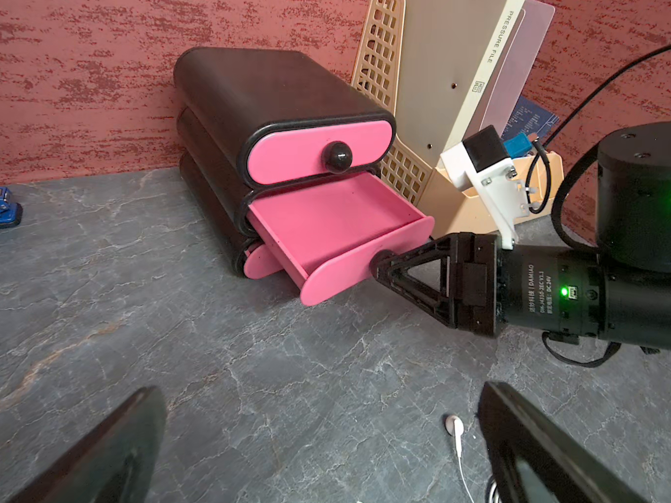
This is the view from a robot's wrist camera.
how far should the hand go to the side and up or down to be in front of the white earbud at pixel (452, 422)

Right by 121 millimeters, down by 215 millimeters.

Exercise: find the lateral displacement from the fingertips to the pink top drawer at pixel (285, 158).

Left by 35 millimeters.

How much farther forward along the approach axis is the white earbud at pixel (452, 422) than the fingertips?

130 millimeters.

